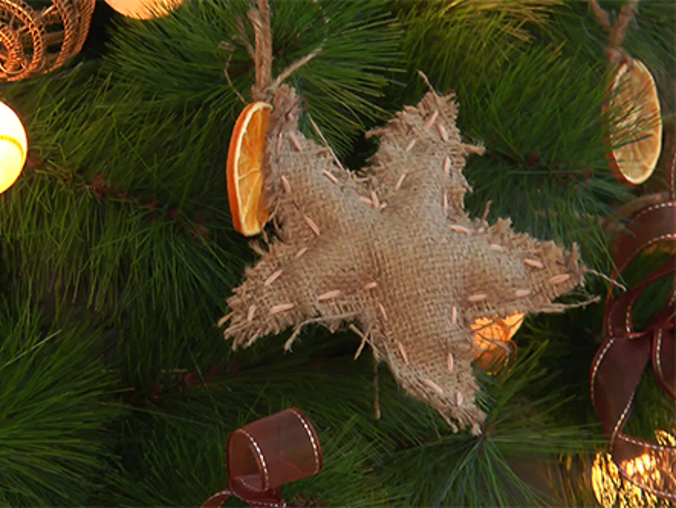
Test: the burlap star ornament near (393, 254) width greater than 4 inches?
A. Yes
B. No
A. Yes
How far into the scene is the dried orange slice near (248, 169), counting from the camera?
A. 45.7 inches
B. 91.4 inches
C. 22.9 inches
C. 22.9 inches
Give an estimate of the overall length of the dried orange slice near (248, 169).
A. 1.5 inches
B. 2.3 inches
C. 0.9 inches
B. 2.3 inches
The burlap star ornament near (393, 254) is how far from the camera?
A. 12.5 inches
B. 22.6 inches
B. 22.6 inches
